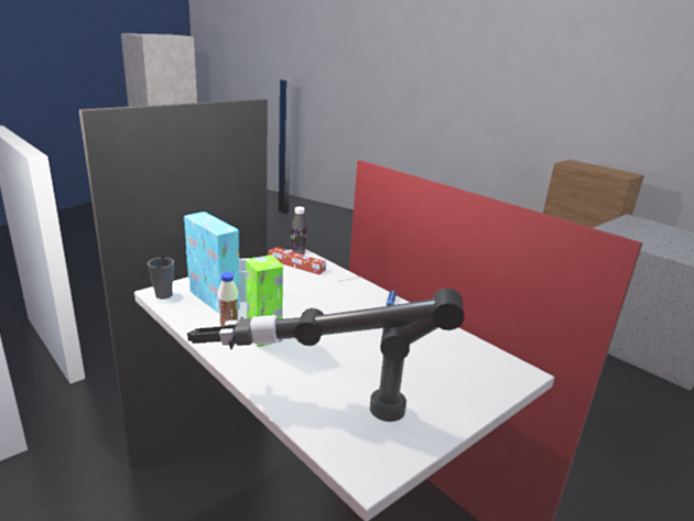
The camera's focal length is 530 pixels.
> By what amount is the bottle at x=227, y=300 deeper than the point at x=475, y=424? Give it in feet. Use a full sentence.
With the point at x=475, y=424 set to zero depth, the bottle at x=227, y=300 sits at 0.7 ft.
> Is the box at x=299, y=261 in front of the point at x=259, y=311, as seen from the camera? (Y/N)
N
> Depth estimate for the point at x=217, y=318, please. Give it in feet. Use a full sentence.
Relative to the camera, the point at x=217, y=318 sits at a depth of 4.5 ft.
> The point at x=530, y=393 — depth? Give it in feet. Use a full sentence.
The point at x=530, y=393 appears at a camera distance of 3.9 ft.
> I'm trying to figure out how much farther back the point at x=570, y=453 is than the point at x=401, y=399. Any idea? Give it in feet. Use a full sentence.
Seen from the camera, the point at x=570, y=453 lies further off than the point at x=401, y=399 by about 1.6 ft.
